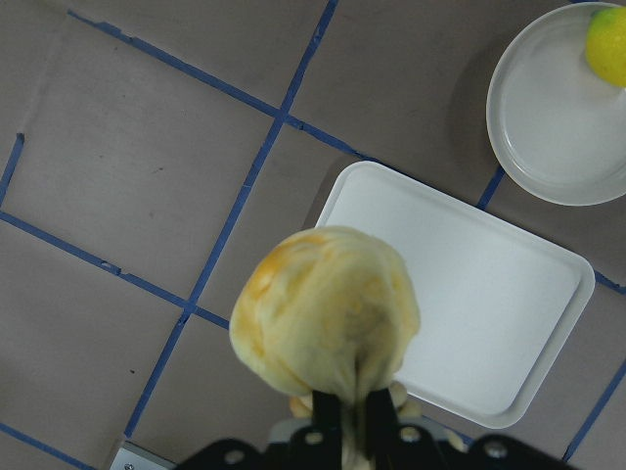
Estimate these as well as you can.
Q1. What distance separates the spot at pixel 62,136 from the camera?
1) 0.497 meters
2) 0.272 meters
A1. 1

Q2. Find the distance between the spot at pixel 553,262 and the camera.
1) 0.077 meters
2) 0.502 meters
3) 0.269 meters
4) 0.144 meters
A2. 2

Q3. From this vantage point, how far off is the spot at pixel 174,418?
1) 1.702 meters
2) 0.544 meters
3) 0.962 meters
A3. 2

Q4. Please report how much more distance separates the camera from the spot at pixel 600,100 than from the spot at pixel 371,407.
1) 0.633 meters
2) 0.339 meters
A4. 2

